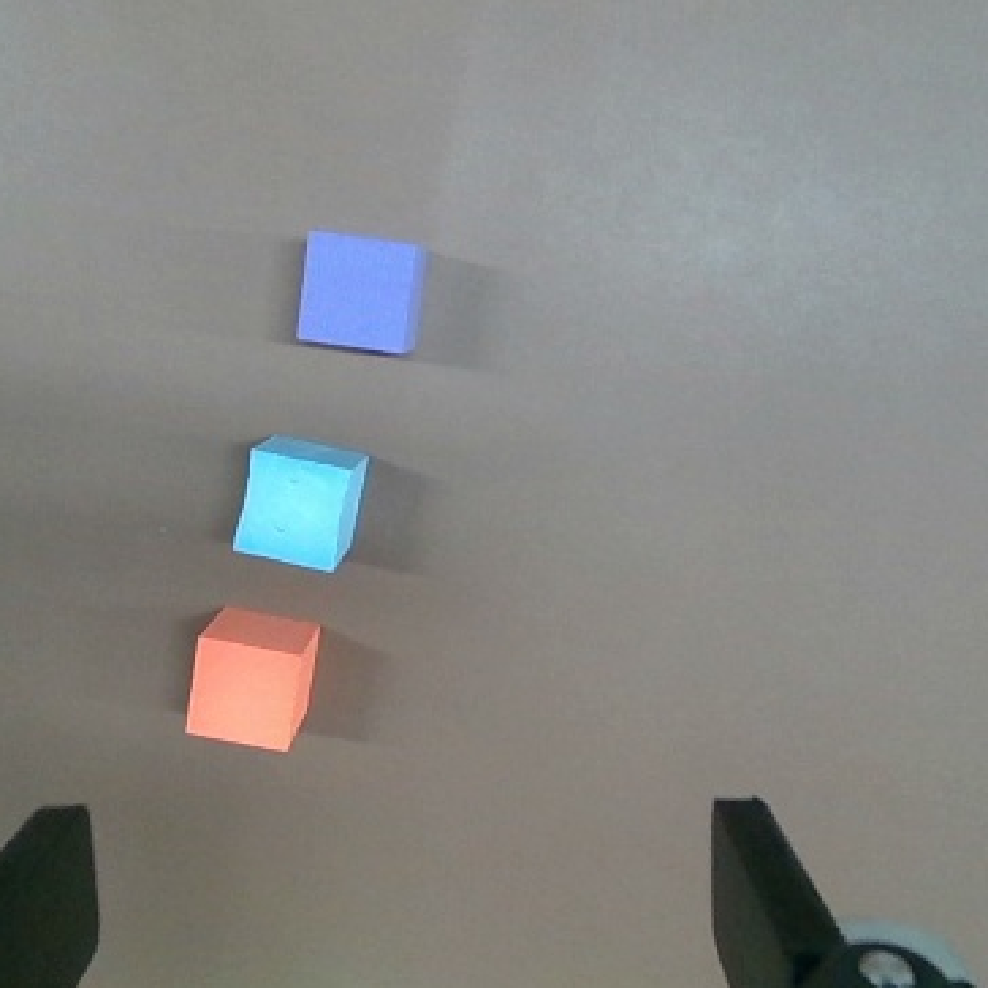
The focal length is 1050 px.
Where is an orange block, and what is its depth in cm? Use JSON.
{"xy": [253, 658], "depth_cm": 61.1}
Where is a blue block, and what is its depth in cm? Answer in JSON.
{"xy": [308, 487], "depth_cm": 59.4}
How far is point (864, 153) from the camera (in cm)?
60.3
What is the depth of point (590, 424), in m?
0.635
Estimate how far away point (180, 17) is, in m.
0.616
